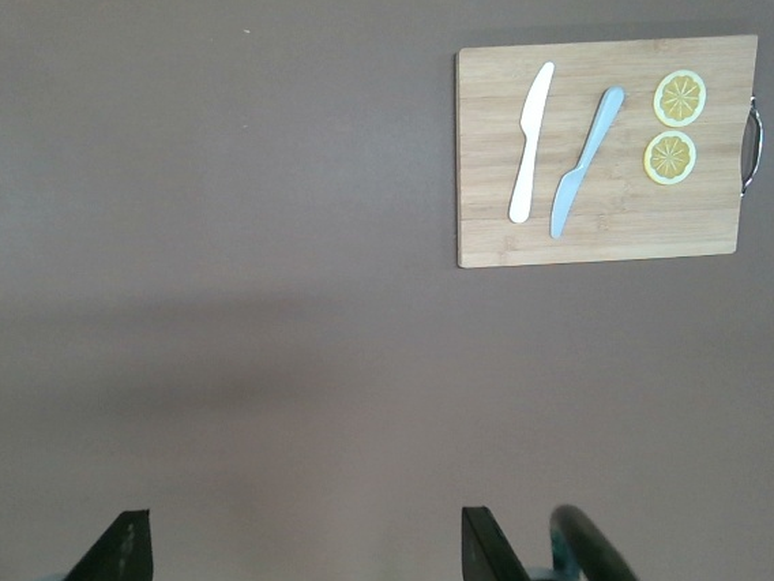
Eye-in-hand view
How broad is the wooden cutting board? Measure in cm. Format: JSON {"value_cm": 33.0}
